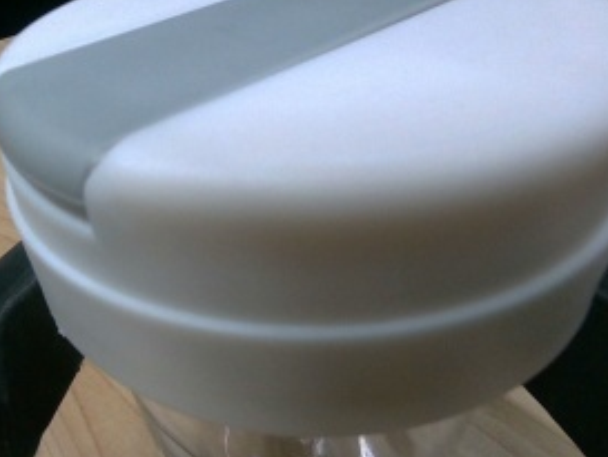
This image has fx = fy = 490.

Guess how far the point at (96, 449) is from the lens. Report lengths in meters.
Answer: 0.133 m
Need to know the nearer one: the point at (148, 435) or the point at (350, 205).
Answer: the point at (350, 205)
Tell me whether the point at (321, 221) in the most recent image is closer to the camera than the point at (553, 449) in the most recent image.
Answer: yep
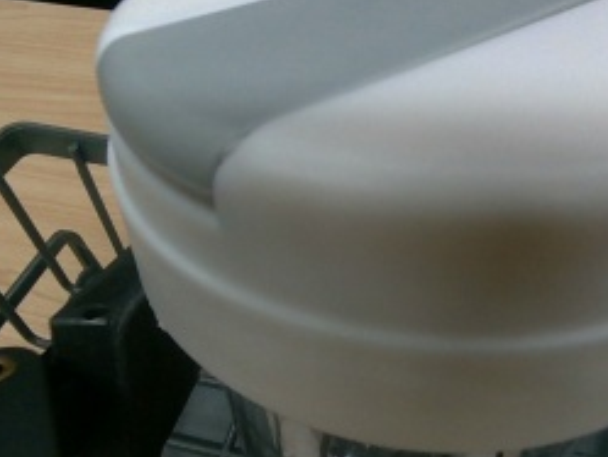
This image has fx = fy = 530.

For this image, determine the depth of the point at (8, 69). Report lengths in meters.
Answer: 0.377 m
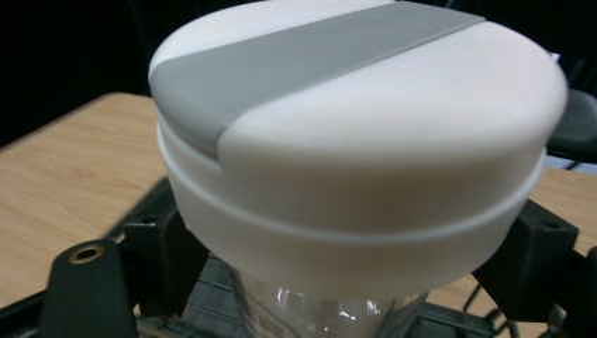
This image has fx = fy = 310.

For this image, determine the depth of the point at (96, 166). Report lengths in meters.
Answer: 0.384 m
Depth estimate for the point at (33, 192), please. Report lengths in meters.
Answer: 0.346 m
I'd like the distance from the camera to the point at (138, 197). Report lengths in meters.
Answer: 0.340 m
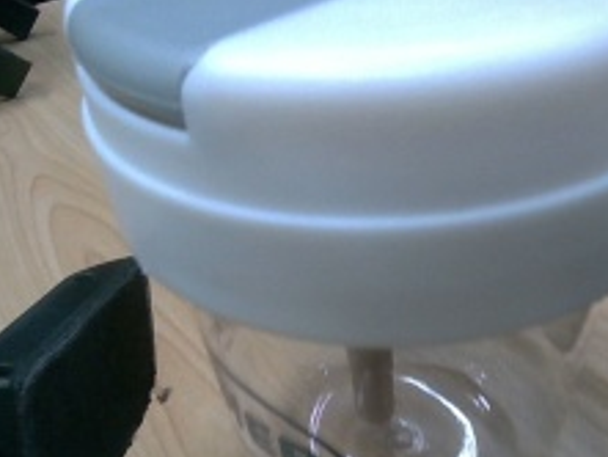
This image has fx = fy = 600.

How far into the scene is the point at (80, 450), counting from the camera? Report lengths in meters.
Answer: 0.072 m
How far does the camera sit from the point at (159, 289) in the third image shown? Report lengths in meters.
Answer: 0.069 m
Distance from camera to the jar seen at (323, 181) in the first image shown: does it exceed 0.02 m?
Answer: yep
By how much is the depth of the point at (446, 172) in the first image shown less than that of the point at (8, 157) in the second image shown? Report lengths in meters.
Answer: 0.110 m
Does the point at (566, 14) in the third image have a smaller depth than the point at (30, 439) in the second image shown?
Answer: nope
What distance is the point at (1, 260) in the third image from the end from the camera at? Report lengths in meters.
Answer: 0.258 m
